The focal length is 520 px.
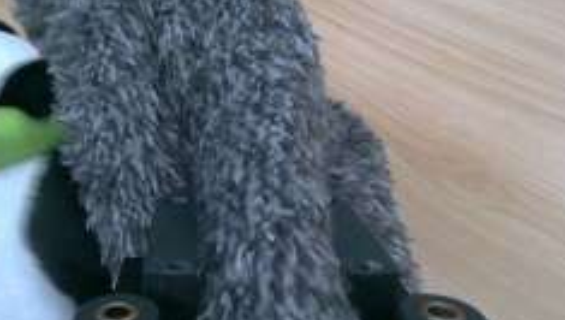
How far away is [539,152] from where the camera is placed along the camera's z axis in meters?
0.264

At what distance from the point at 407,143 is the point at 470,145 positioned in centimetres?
2.9

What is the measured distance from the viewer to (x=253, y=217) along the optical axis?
7.8 centimetres

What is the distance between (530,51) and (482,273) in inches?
5.49

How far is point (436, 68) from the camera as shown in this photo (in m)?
0.301

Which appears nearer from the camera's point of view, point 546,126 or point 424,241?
point 424,241

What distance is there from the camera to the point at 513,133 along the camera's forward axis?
27.2 centimetres

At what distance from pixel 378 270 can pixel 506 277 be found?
0.552 ft

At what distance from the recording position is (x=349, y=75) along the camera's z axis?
0.302 meters

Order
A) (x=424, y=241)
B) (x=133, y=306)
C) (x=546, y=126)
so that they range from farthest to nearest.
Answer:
(x=546, y=126) → (x=424, y=241) → (x=133, y=306)

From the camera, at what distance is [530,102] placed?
0.283m

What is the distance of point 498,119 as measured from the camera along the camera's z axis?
27.7 cm

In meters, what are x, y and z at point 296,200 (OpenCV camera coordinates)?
(0.002, 0.006, 0.081)

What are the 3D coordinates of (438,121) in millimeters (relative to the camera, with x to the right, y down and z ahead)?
(77, -19, 278)

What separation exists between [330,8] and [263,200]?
279 millimetres

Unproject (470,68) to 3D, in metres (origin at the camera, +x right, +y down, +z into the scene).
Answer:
(0.098, -0.048, 0.300)

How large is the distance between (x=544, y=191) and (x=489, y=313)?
0.221 feet

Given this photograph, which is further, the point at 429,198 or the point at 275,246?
the point at 429,198

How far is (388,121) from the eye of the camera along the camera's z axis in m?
0.280

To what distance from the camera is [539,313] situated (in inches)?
8.49

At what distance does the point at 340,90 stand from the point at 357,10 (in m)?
0.068

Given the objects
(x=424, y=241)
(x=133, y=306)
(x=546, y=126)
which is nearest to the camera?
(x=133, y=306)

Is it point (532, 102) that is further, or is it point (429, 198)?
point (532, 102)
